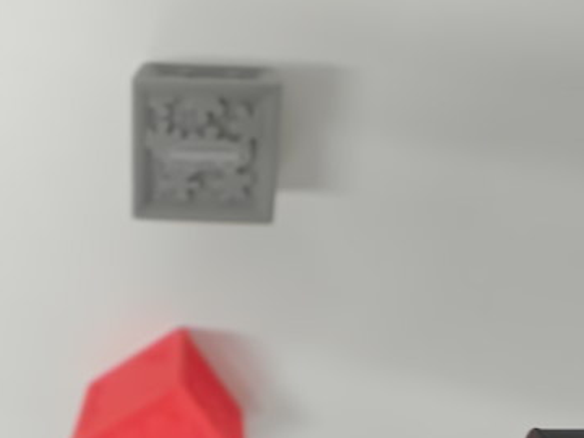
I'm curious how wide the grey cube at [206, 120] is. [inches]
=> About 2.1 in
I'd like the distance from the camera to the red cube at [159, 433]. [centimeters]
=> About 33.8 cm
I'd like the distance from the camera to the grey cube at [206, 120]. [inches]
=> About 11.9 in
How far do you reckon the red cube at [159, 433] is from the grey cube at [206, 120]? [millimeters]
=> About 131 mm
